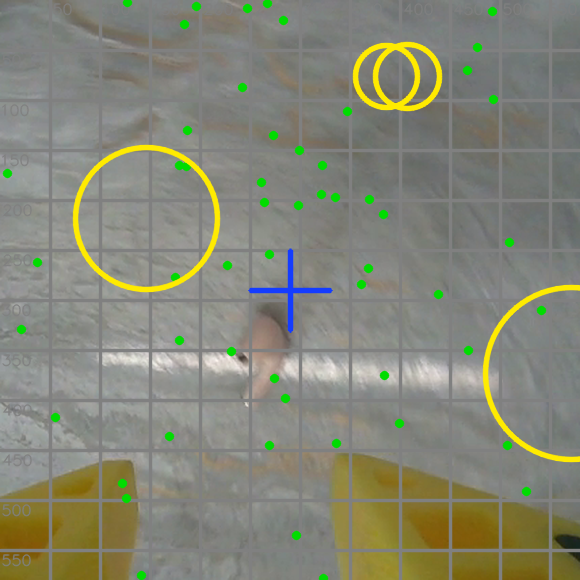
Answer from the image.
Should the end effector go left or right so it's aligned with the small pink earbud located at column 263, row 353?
right

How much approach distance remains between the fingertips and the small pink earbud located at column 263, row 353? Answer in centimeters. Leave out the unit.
7.4

